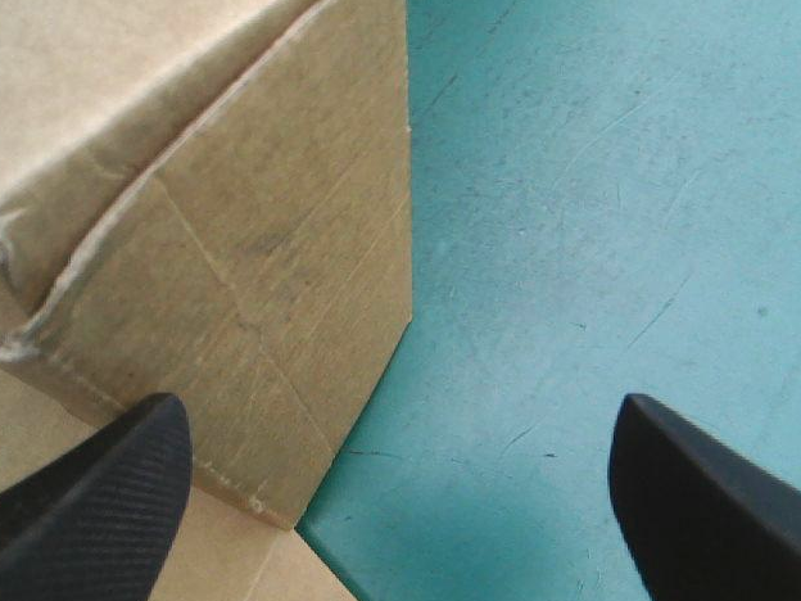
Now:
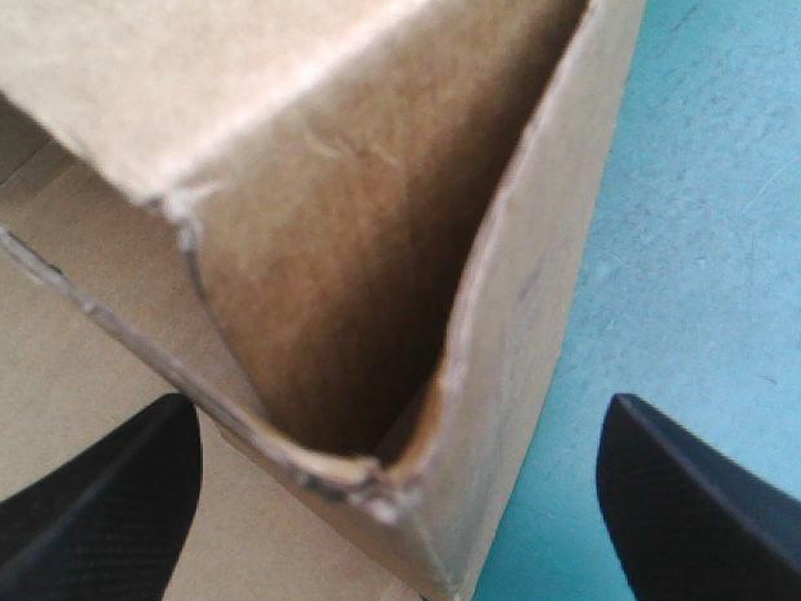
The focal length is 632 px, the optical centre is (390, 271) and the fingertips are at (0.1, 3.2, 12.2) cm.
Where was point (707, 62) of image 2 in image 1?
[519, 60]
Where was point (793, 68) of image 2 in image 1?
[588, 63]
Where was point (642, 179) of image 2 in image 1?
[471, 165]
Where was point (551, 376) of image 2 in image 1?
[398, 339]
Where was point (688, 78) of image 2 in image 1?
[504, 75]
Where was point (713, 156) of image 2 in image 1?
[527, 141]
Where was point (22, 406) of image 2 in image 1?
out of view
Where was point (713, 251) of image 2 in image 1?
[530, 222]
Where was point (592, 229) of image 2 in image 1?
[432, 211]
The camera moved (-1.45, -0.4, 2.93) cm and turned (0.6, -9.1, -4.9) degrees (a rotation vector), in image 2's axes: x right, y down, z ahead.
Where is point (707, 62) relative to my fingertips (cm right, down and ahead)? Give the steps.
Match in image 1: (519, 60)
Lens distortion: small
With the camera's turn undone = (519, 60) rotated by (-0.6, 9.1, 4.9) degrees = (646, 74)
Parallax in x = 646 - 707 = -61 px
Pixels from centre = 646 - 390 = 256 px
Depth = (focal length · move right - pixels from centre · move ahead) / parallax = (632 · (-1.45) - 256 · 2.93) / (-61) = (-916.4 - 750.08) / (-61) = -1666.48 / (-61) = 27.3 cm
Right of the camera ≈ 13.6 cm
Down from the camera ≈ -9.0 cm
From the fingertips = (right, down, depth) - fingertips = (13.6, -9.0, 27.3) - (0.1, 3.2, 12.2) = (13.5, -12.2, 15.1) cm
Is that point where the fingertips would close? no
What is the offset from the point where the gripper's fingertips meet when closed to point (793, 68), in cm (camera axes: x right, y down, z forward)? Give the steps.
Match in image 1: (588, 63)
Lens distortion: small
With the camera's turn undone = (588, 63) rotated by (-0.6, 9.1, 4.9) degrees = (723, 80)
Parallax in x = 723 - 793 = -70 px
Pixels from centre = 723 - 390 = 333 px
Depth = (focal length · move right - pixels from centre · move ahead) / parallax = (632 · (-1.45) - 333 · 2.93) / (-70) = (-916.4 - 975.69) / (-70) = -1892.09 / (-70) = 27.0 cm
Right of the camera ≈ 17.0 cm
Down from the camera ≈ -8.6 cm
From the fingertips = (right, down, depth) - fingertips = (17.0, -8.6, 27.0) - (0.1, 3.2, 12.2) = (16.9, -11.8, 14.8) cm
Is that point where the fingertips would close? no
